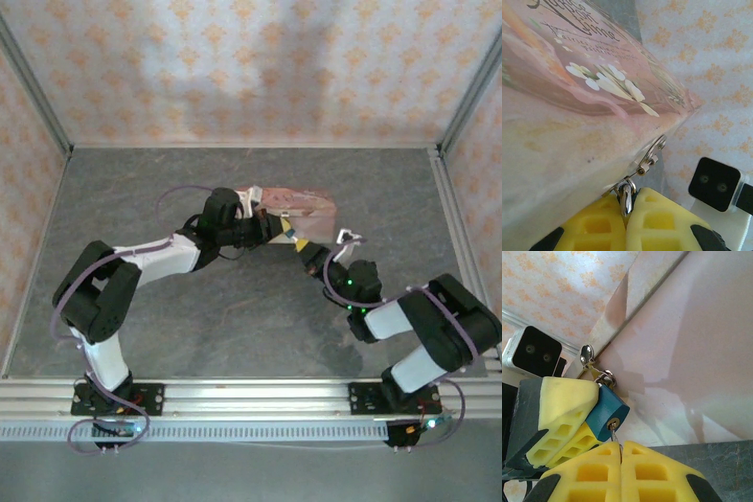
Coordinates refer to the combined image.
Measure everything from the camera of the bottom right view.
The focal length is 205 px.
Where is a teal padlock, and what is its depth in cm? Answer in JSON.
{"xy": [609, 409], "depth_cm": 11.3}
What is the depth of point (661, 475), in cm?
7.2
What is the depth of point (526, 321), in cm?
82.3
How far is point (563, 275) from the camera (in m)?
0.593
